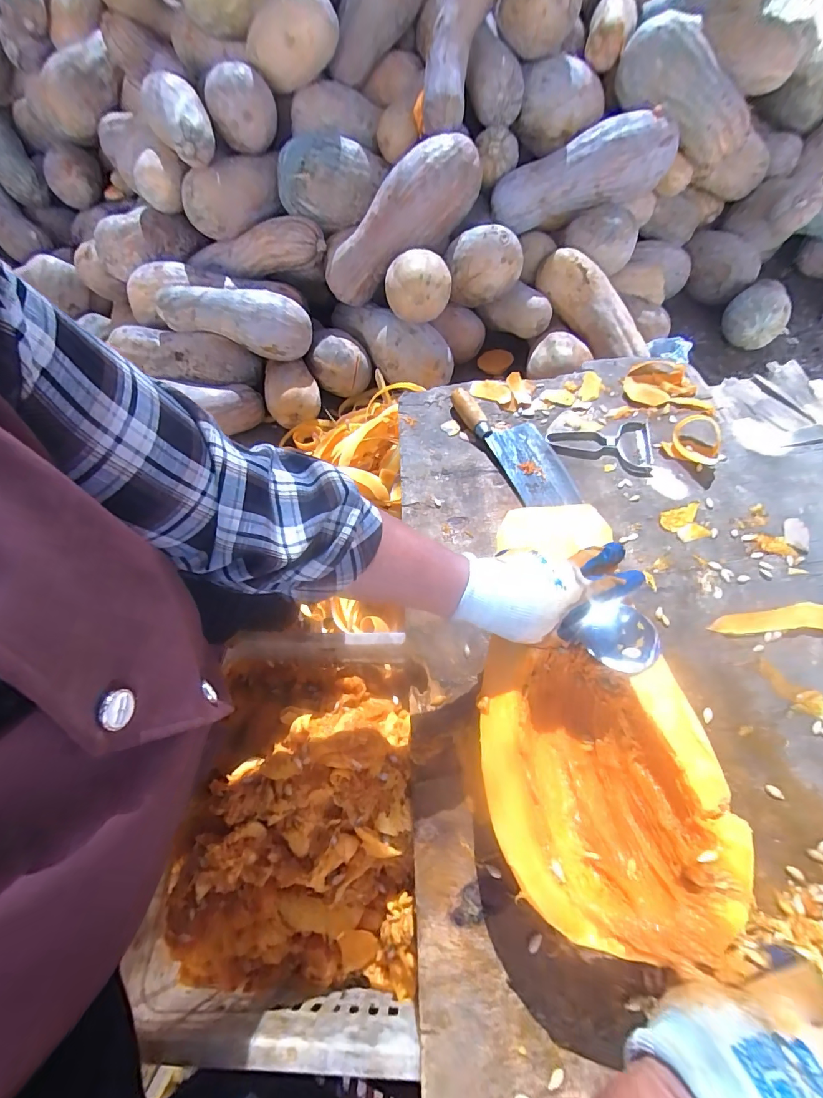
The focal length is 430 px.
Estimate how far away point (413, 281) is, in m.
0.907
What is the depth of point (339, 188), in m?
0.999
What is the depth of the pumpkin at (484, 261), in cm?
104.3
